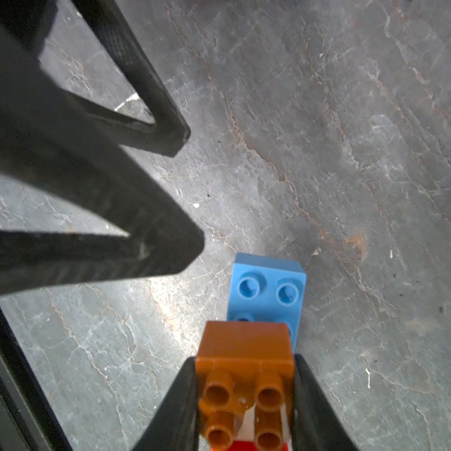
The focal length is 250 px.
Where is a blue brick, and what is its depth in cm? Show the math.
Pixel: (268, 280)
Edge pixels: (229, 295), (301, 307)
Size in the image = sqrt((301 - 229)**2 + (307 - 295)**2) = 73 px
Real size ~ 3.1 cm
Distance from the camera = focal length * real size / size in the image = 250 * 3.1 / 73 = 10.6 cm
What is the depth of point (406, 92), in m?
0.168
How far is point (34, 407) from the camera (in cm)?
20.8
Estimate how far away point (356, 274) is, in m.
0.184
